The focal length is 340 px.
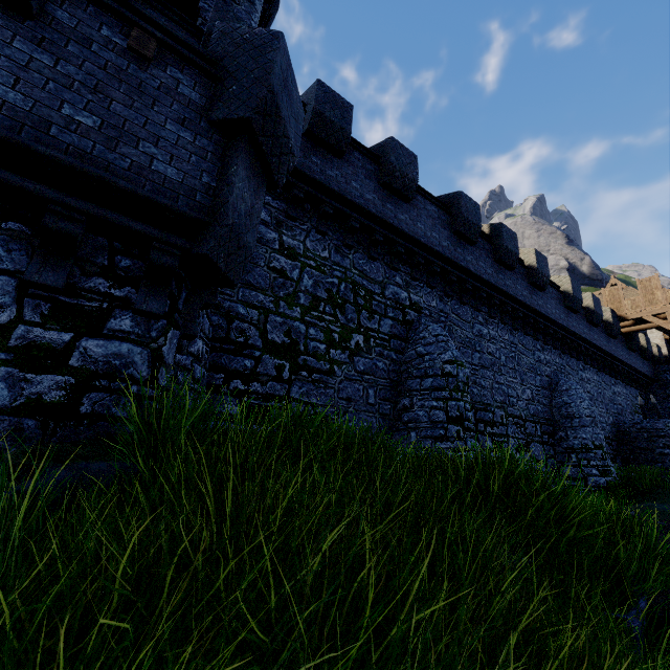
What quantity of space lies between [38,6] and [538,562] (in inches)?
302

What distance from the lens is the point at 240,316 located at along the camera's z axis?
25.7ft

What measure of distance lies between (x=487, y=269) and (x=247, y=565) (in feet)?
49.4

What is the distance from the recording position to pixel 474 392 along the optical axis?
12.7 meters

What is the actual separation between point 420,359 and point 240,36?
848 cm

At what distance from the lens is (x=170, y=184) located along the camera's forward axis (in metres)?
4.19

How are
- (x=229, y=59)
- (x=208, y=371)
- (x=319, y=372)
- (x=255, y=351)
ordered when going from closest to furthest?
1. (x=229, y=59)
2. (x=208, y=371)
3. (x=255, y=351)
4. (x=319, y=372)

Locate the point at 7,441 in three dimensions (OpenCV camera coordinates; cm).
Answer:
(-312, 101, 320)

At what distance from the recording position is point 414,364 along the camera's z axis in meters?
10.3

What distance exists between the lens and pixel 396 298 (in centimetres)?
1123

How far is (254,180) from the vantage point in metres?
5.13

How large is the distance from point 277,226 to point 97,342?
20.2ft

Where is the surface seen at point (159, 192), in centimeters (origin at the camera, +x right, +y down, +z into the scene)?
(-214, -175, 409)

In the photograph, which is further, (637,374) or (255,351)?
(637,374)

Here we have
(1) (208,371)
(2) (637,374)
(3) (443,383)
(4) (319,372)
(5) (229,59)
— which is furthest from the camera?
(2) (637,374)

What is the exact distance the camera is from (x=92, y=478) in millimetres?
2812

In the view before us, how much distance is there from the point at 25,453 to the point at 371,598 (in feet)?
9.85

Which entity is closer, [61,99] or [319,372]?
[61,99]

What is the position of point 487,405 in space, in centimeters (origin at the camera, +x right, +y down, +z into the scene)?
(590, 274, 1297)

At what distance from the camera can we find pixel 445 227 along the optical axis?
1313 centimetres

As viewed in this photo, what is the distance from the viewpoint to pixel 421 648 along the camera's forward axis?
4.99 ft

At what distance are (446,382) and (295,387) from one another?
454cm

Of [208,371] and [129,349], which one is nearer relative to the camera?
[129,349]
